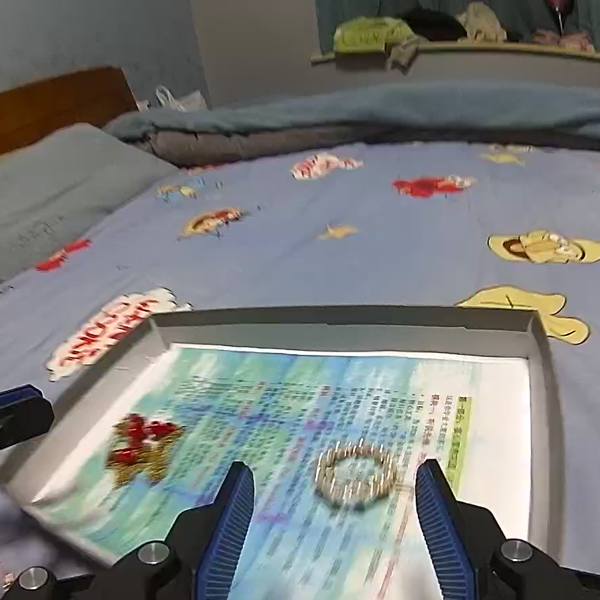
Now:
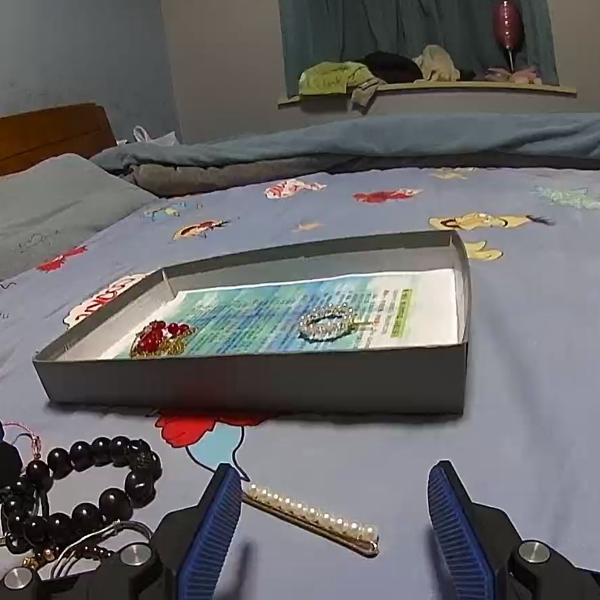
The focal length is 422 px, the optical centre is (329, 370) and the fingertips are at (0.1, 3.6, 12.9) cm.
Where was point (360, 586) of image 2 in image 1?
out of view
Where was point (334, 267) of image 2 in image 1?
[367, 340]
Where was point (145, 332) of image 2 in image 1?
[123, 428]
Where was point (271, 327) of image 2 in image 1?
[277, 449]
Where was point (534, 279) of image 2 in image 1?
out of view
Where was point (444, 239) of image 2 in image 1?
[517, 323]
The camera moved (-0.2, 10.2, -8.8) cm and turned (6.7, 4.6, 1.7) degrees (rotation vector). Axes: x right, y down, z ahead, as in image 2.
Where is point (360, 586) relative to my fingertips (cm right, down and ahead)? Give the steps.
Match in image 1: out of view, so can't triangulate
Estimated depth ≈ 11.9 cm
Right of the camera ≈ 1.0 cm
Down from the camera ≈ 6.7 cm
From the fingertips = (right, down, depth) - fingertips = (1.0, 6.7, 11.9) - (0.1, 3.6, 12.9) = (0.9, 3.1, -1.0) cm
Is that point where the fingertips would close? no
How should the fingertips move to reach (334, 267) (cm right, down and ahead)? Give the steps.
Match in image 1: (367, 340)
Lens distortion: small
With the camera's turn undone = (367, 340) rotated by (-6.7, -4.6, -1.7) degrees = (333, 389)
Parallax in y = 389 - 267 = 122 px
Pixels from centre = 389 - 370 = 19 px
Depth = (focal length · move down - pixels from centre · move ahead) / parallax = (422 · 10.2 - 19 · (-8.8)) / 122 = (4304.4 - (-167.2)) / 122 = 4471.6 / 122 = 36.7 cm
Right of the camera ≈ 0.4 cm
Down from the camera ≈ -9.1 cm
From the fingertips = (right, down, depth) - fingertips = (0.4, -9.1, 36.7) - (0.1, 3.6, 12.9) = (0.3, -12.7, 23.8) cm
Is that point where the fingertips would close? no
